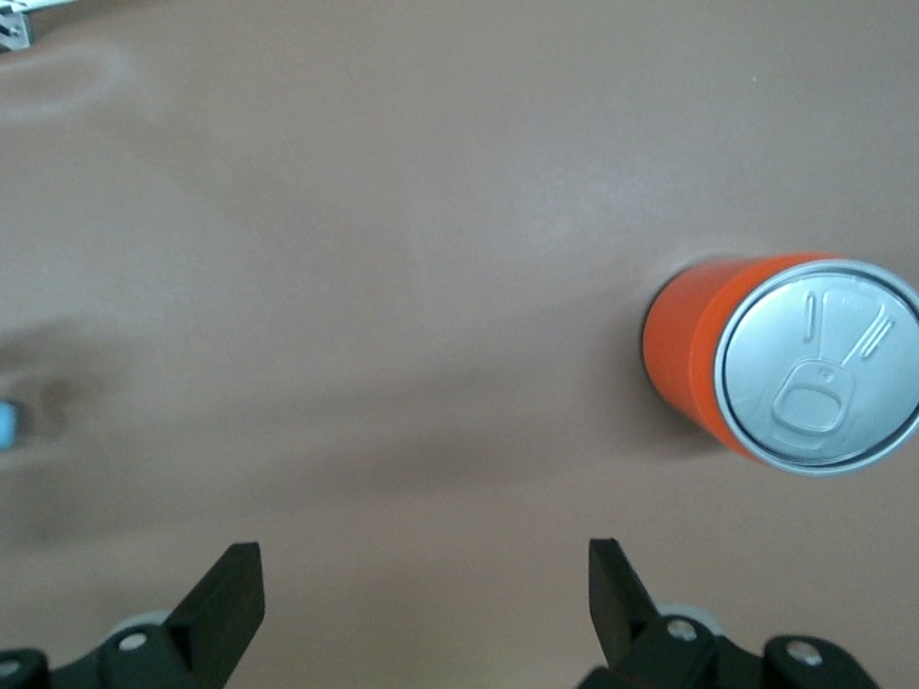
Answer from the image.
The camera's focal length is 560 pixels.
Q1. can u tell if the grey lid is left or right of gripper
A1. Right.

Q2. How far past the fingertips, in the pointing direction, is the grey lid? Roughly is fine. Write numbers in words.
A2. Twenty-six centimetres.

